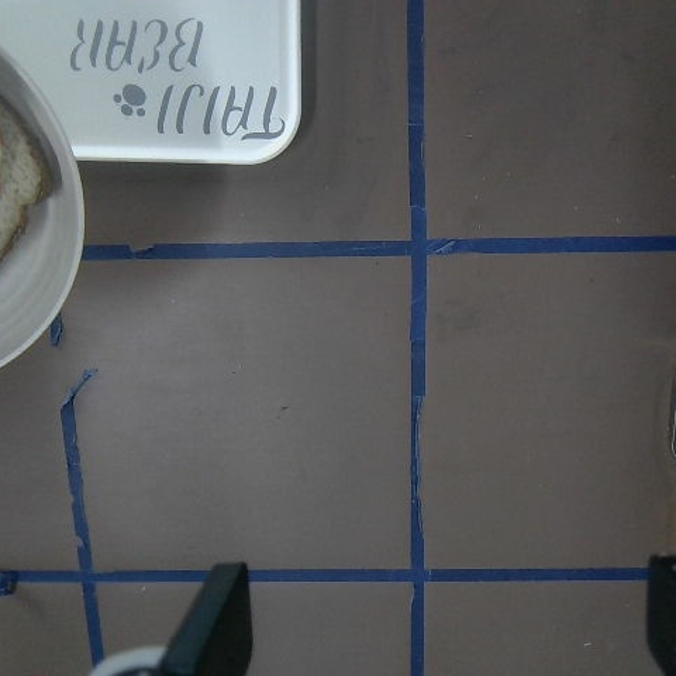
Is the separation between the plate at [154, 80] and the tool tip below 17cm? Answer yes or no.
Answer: No
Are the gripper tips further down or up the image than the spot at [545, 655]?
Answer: Up
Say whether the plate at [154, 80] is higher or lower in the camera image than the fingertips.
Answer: Higher
